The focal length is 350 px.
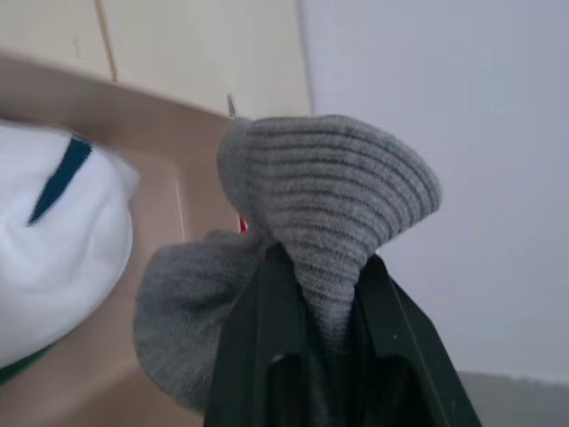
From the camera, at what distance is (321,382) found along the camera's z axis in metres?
0.066

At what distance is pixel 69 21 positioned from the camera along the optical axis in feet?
0.775

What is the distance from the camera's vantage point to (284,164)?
0.074m

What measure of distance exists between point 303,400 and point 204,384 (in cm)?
3.0

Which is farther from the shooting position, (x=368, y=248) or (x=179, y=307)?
(x=179, y=307)

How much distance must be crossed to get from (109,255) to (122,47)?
0.618 ft

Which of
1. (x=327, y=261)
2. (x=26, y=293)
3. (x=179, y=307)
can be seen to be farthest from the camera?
(x=26, y=293)

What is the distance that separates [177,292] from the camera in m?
0.099

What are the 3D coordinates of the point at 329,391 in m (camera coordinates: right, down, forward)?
(0.009, 0.034, 0.066)

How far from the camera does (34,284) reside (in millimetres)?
136

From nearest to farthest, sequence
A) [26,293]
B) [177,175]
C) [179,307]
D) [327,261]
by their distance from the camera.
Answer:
[327,261] → [179,307] → [26,293] → [177,175]

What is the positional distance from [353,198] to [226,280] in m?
0.048

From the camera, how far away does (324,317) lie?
0.216ft

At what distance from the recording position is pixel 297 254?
7.0 centimetres

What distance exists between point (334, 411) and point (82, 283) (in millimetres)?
137

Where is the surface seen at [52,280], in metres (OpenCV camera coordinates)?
(-0.096, 0.028, 0.143)

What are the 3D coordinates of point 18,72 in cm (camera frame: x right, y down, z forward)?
(-9.7, -5.1, 12.5)

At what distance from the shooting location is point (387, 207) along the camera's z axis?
0.225 feet

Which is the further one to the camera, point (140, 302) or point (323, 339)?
point (140, 302)

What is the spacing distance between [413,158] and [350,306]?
3.2cm

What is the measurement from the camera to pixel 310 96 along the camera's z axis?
27.45 inches

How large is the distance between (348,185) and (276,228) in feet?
0.068

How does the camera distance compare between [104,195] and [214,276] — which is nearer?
[214,276]
